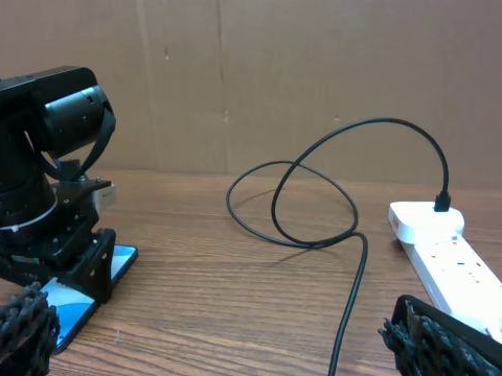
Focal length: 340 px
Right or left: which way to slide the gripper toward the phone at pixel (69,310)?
Left for the phone at pixel (69,310).
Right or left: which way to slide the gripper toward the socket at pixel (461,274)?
Right for the socket at pixel (461,274).
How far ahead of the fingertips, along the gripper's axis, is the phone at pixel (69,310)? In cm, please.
17.9 centimetres.
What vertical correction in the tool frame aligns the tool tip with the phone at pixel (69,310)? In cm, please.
It's 17.8 centimetres down.
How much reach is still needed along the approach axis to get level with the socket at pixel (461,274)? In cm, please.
Roughly 18.8 centimetres.
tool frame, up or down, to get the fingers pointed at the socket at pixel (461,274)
Move down.
